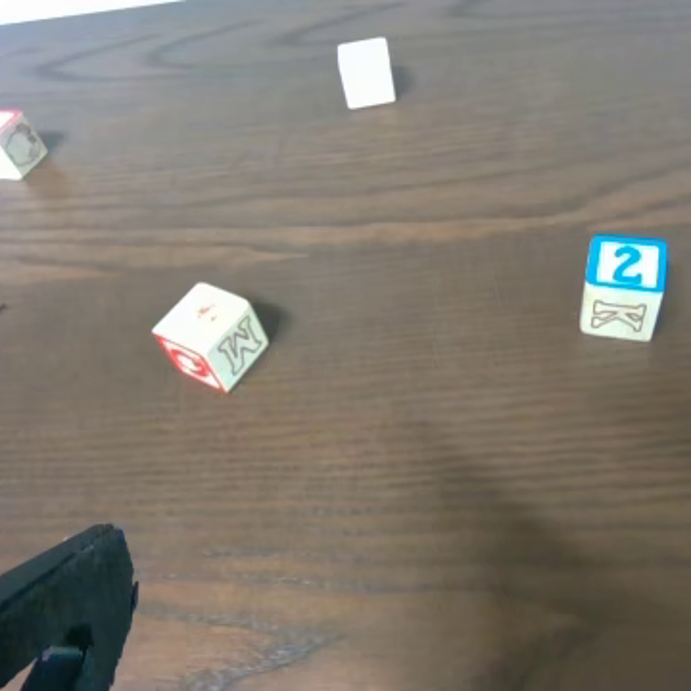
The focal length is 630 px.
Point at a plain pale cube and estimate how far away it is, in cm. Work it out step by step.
Pixel: (365, 70)
Endpoints: (342, 77), (390, 69)
Size in the image = √((390 - 342)² + (77 - 69)²) = 49 px
True size ≈ 3.0 cm
Depth = focal length × true size / size in the image = 630 × 3.0 / 49 = 38.6 cm
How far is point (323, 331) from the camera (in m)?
0.28
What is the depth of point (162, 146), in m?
0.40
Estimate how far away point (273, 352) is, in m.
0.28
